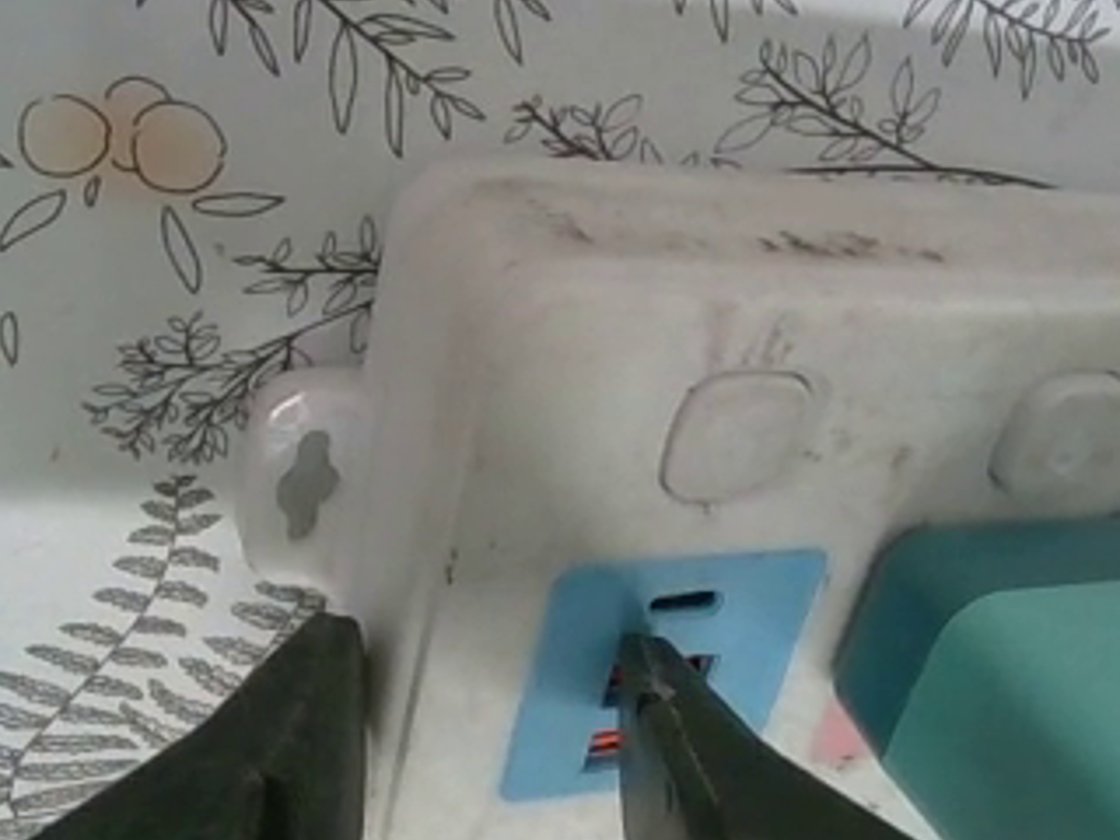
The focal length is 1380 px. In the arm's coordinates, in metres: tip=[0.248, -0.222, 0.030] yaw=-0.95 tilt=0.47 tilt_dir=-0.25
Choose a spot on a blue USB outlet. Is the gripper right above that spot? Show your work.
Blue USB outlet: pixel (736, 614)
Spot straight below the gripper: (488, 651)
Error right in the picture ≈ 0.026 m
Error up in the picture ≈ 0.004 m
Picture right, in the arm's axes = (cos(yaw), sin(yaw)) = (cos(-0.95), sin(-0.95)) = (0.582, -0.813)
Picture up, in the arm's axes = (-sin(yaw), cos(yaw)) = (0.813, 0.582)
Move = error right * picture right + error up * picture up = 0.026 * (0.582, -0.813) + 0.004 * (0.813, 0.582) = (0.018, -0.019) m
Goal = tip + move = (0.248, -0.222) + (0.018, -0.019) = (0.266, -0.241) m
Length of the move = sqrt(0.018^2 + (-0.019)^2) = 0.026 m
Lined up (within 0.02 m)? 0.026 >= 0.02, so no
